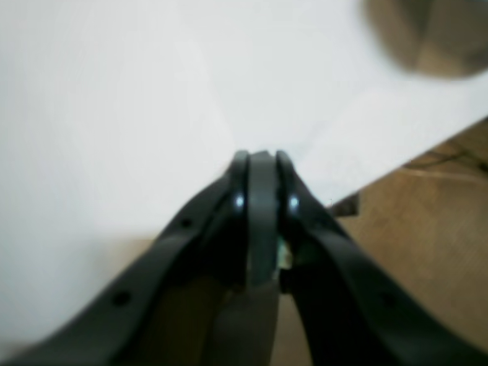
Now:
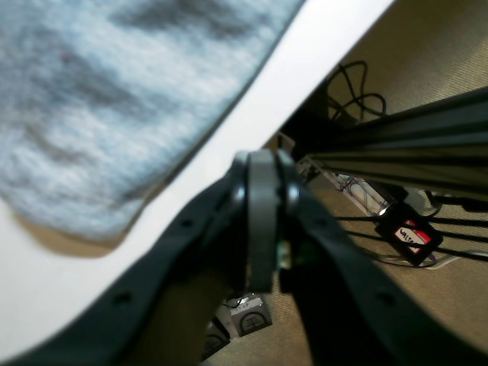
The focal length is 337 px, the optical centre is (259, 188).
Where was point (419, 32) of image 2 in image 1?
out of view
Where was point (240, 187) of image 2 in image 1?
on the gripper
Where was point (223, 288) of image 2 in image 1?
on the gripper
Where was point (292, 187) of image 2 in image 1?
on the gripper
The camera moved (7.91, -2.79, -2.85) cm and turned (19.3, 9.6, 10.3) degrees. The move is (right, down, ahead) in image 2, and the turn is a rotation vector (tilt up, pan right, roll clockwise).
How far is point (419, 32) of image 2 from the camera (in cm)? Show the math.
Match in image 1: out of view, so can't triangulate
Depth ≈ 89.3 cm
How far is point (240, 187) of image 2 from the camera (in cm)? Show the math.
Match in image 1: it moves with the camera, so can't triangulate
Depth ≈ 9.7 cm
